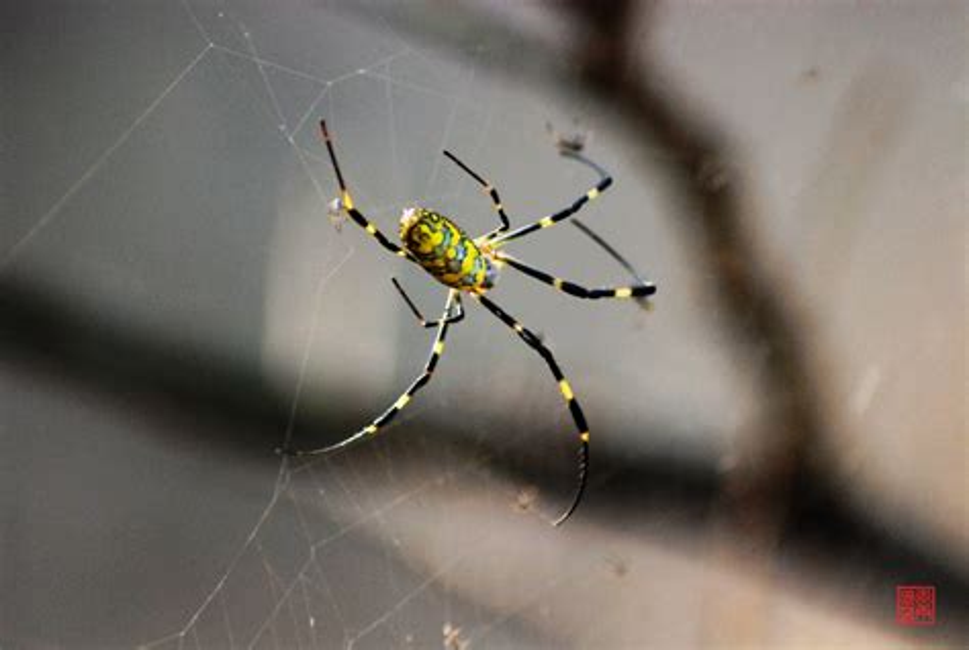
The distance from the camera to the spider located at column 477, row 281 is 0.241 meters.
